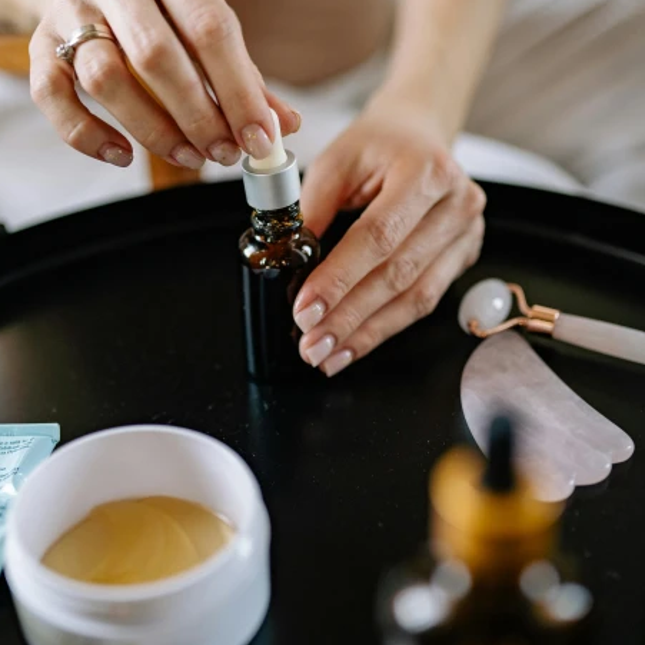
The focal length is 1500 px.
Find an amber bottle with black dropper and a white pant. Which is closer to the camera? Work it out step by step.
Amber bottle with black dropper: at (273, 263), depth ≈ 53.5 cm
White pant: at (537, 115), depth ≈ 84.5 cm
Compare the depths: 53.5 < 84.5
Answer: amber bottle with black dropper
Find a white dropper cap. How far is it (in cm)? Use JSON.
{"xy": [272, 175], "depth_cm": 50.5}
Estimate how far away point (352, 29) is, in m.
0.827
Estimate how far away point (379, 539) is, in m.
0.486
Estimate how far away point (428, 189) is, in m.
0.584
